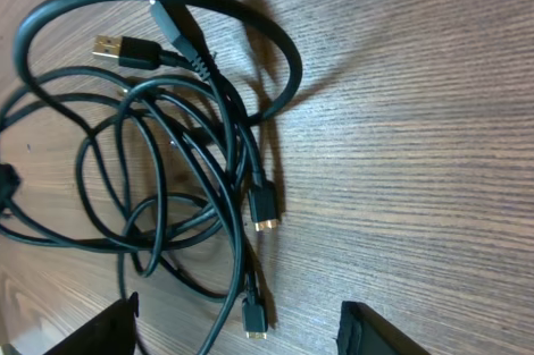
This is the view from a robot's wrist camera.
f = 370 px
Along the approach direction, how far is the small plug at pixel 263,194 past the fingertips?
4.3 inches.
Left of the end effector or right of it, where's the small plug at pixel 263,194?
Right.
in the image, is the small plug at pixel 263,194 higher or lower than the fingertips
Higher.
